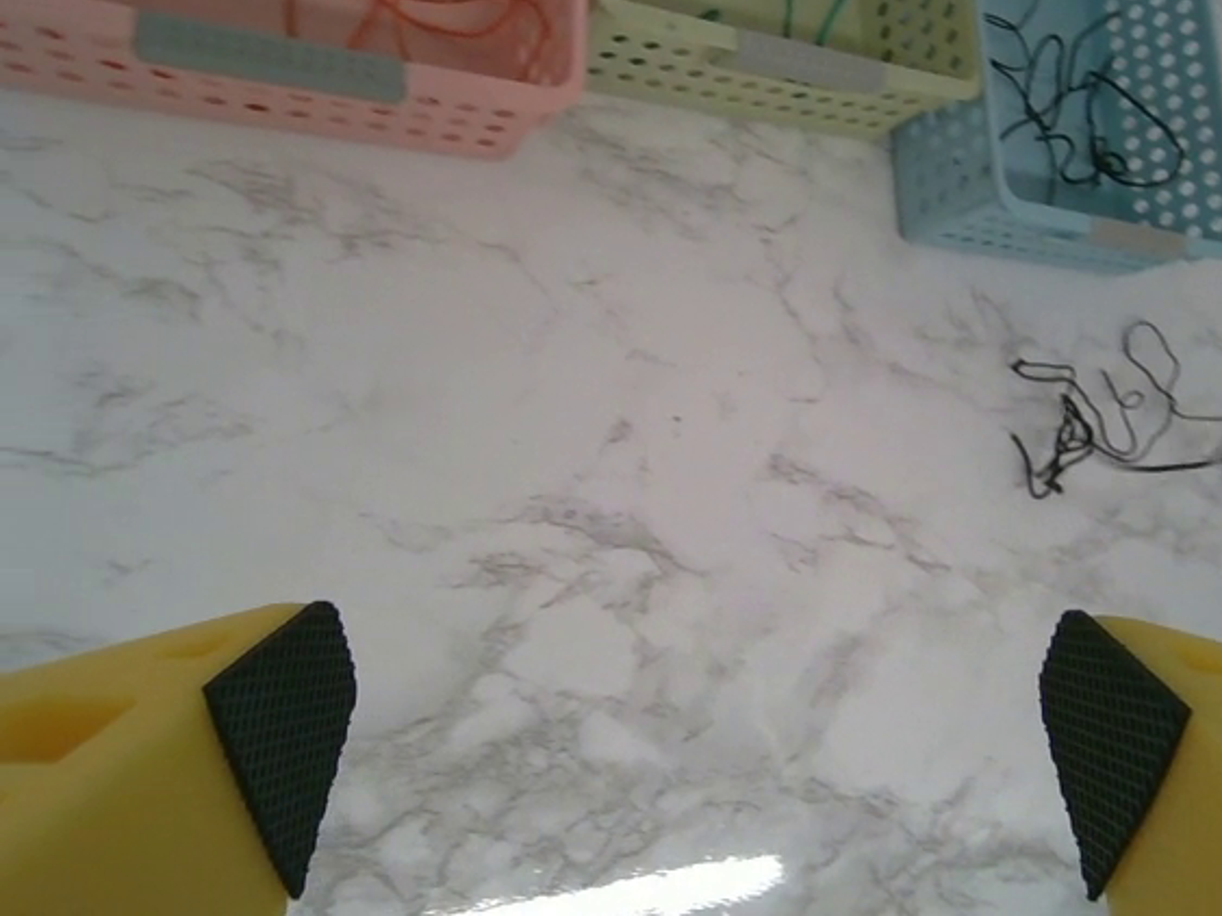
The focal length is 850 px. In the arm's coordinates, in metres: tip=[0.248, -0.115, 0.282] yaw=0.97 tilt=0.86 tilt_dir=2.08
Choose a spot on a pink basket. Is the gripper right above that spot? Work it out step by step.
Pink basket: at (270, 68)
Spot straight below the gripper: (386, 607)
Error right in the image ~ -0.063 m
Error up in the image ~ 0.171 m
Image right, in the arm's axes = (cos(yaw), sin(yaw)) = (cos(0.97), sin(0.97)) = (0.565, 0.825)
Image up, in the arm's axes = (-sin(yaw), cos(yaw)) = (-0.825, 0.565)
Move = error right * image right + error up * image up = -0.063 * (0.565, 0.825) + 0.171 * (-0.825, 0.565) = (-0.177, 0.045) m
New position = tip + move = (0.248, -0.115) + (-0.177, 0.045) = (0.071, -0.070) m
Distance to move = sqrt((-0.177)**2 + 0.045**2) = 0.183 m
Lined up (within 0.02 m)? 0.183 >= 0.02, so no
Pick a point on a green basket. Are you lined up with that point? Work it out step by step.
Green basket: at (782, 68)
Spot straight below the gripper: (386, 607)
Error right in the image ~ 0.134 m
Error up in the image ~ 0.232 m
Image right, in the arm's axes = (cos(yaw), sin(yaw)) = (cos(0.97), sin(0.97)) = (0.565, 0.825)
Image up, in the arm's axes = (-sin(yaw), cos(yaw)) = (-0.825, 0.565)
Move = error right * image right + error up * image up = 0.134 * (0.565, 0.825) + 0.232 * (-0.825, 0.565) = (-0.116, 0.242) m
New position = tip + move = (0.248, -0.115) + (-0.116, 0.242) = (0.132, 0.127) m
Distance to move = sqrt((-0.116)**2 + 0.242**2) = 0.268 m
Lined up (within 0.02 m)? 0.268 >= 0.02, so no
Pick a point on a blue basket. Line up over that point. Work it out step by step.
Blue basket: at (1097, 237)
Spot straight below the gripper: (386, 607)
Error right in the image ~ 0.327 m
Error up in the image ~ 0.193 m
Image right, in the arm's axes = (cos(yaw), sin(yaw)) = (cos(0.97), sin(0.97)) = (0.565, 0.825)
Image up, in the arm's axes = (-sin(yaw), cos(yaw)) = (-0.825, 0.565)
Move = error right * image right + error up * image up = 0.327 * (0.565, 0.825) + 0.193 * (-0.825, 0.565) = (0.026, 0.379) m
New position = tip + move = (0.248, -0.115) + (0.026, 0.379) = (0.274, 0.264) m
Distance to move = sqrt(0.026**2 + 0.379**2) = 0.380 m
Lined up to begin with (within 0.02 m)? 0.380 >= 0.02, so no
